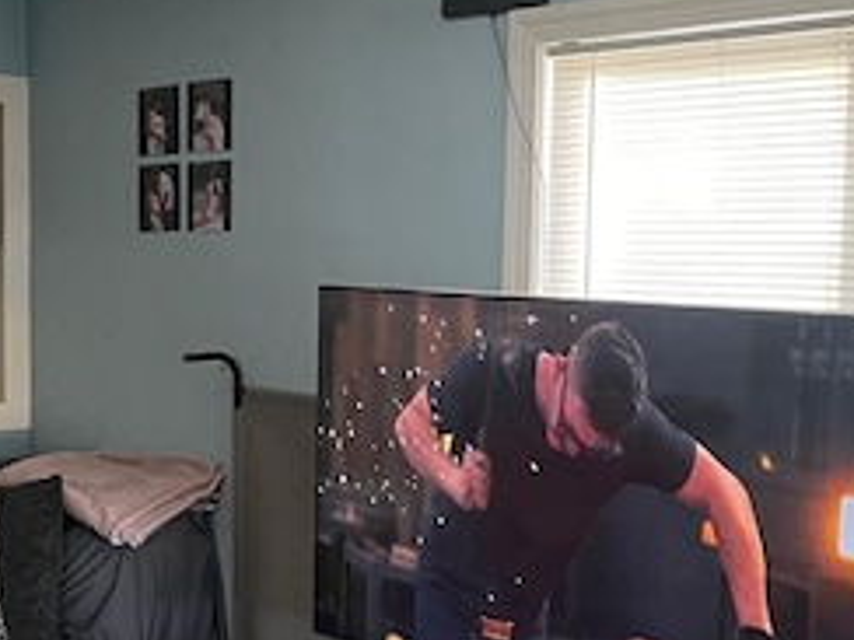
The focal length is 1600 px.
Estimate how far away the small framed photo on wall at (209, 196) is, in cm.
436.7
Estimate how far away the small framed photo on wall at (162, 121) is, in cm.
451.6
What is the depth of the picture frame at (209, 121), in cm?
434.8
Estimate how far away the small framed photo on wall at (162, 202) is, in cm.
453.5
